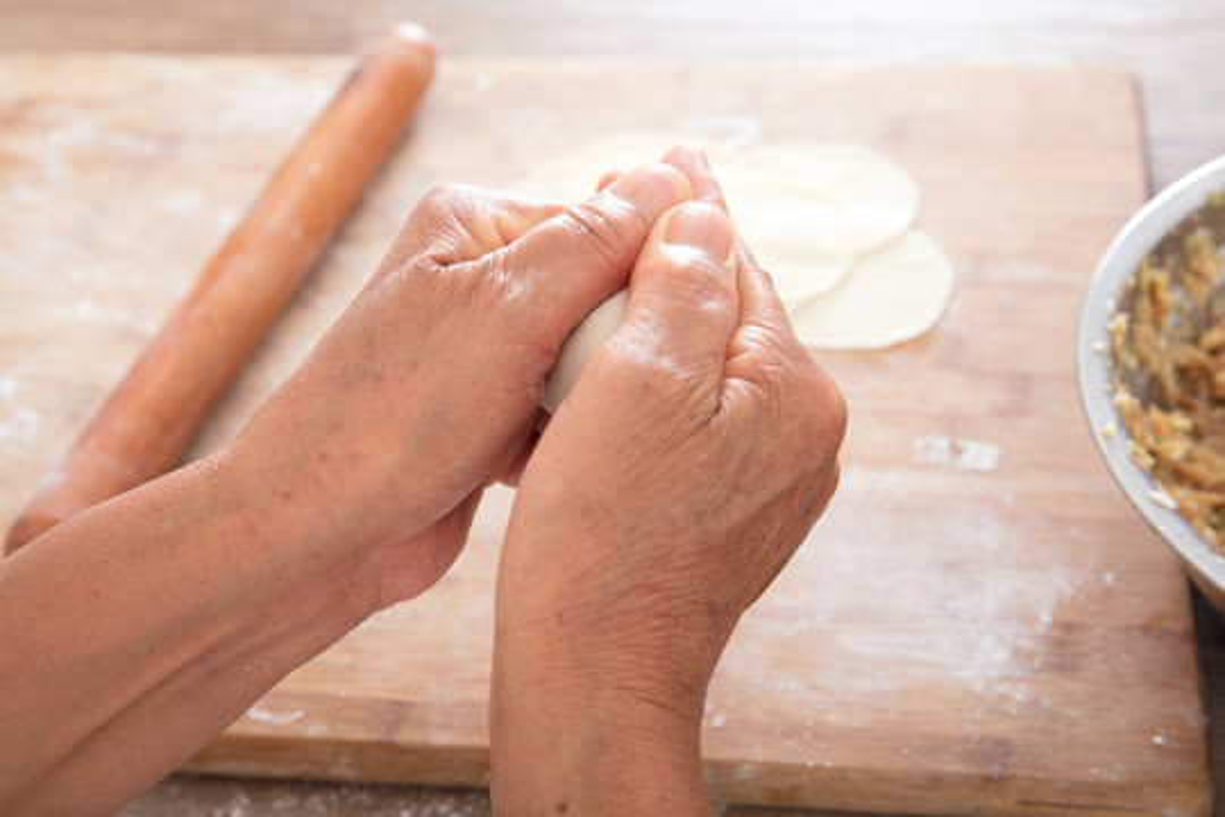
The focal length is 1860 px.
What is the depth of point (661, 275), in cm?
59.5
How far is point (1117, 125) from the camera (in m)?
0.908
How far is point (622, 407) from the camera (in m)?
0.567
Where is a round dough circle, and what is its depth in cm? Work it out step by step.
Location: (881, 298)
Opposite edges: (801, 339), (949, 262)
Span in pixels = √((949 − 801)² + (339 − 262)²) = 167 px
Physical span ≈ 7.5 cm
Depth = focal length × physical span ÷ span in pixels = 1860 × 7.5 ÷ 167 = 83.5 cm
